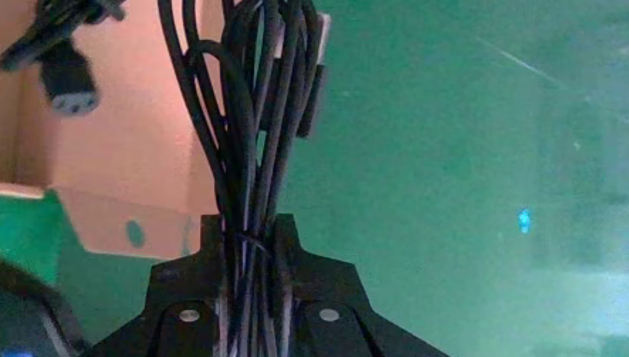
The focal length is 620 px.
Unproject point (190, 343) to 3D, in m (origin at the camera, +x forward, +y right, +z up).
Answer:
(0.100, -0.021, -0.028)

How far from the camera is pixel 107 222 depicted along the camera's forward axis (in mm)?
484

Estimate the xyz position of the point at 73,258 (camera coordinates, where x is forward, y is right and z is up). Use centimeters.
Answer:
(47.2, -19.4, -6.3)

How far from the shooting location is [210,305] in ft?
0.371

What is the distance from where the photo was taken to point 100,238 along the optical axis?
1.568 feet

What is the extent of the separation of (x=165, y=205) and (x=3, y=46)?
0.183m

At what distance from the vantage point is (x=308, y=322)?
0.109 meters

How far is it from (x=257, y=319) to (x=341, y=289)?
0.089 ft

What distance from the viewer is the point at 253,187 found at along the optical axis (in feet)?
0.454

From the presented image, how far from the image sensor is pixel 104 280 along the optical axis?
490mm

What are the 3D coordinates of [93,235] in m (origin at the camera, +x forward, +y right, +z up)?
(0.474, -0.177, -0.045)

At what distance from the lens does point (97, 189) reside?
0.479 m

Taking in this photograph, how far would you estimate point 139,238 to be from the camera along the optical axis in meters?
0.508

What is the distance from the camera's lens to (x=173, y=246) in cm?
53.3
